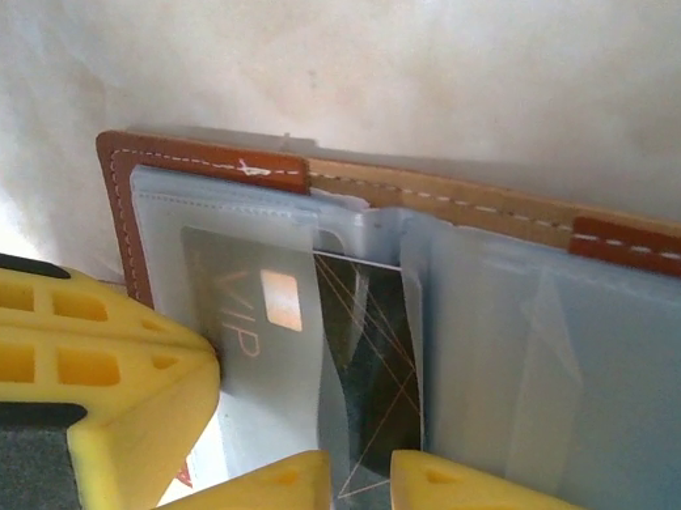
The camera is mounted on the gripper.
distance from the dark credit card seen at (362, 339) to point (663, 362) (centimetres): 4.4
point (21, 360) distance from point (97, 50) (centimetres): 6.6
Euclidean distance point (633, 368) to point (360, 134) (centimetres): 5.1
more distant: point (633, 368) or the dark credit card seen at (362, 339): dark credit card seen at (362, 339)
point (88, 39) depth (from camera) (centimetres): 11.3
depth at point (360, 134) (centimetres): 8.2
